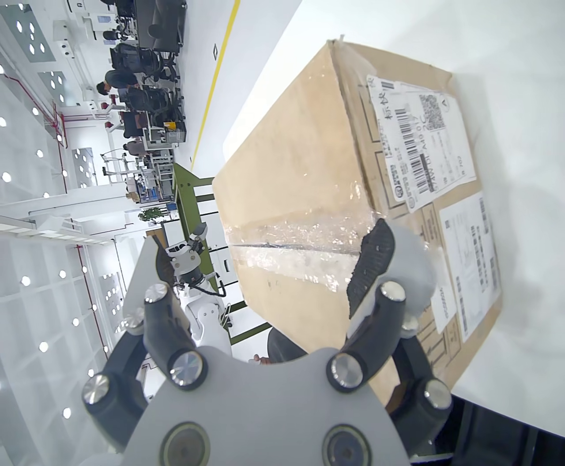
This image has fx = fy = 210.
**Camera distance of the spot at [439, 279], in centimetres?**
The spot at [439, 279] sits about 13.0 centimetres away.

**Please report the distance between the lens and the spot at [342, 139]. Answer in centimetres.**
Depth: 11.4 centimetres.

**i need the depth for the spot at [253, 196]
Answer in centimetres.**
23.3 centimetres.

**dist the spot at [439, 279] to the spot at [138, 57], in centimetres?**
Roughly 477.6 centimetres.

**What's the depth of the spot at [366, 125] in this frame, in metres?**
Roughly 0.110 metres.

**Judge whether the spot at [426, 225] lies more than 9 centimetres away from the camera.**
Yep.

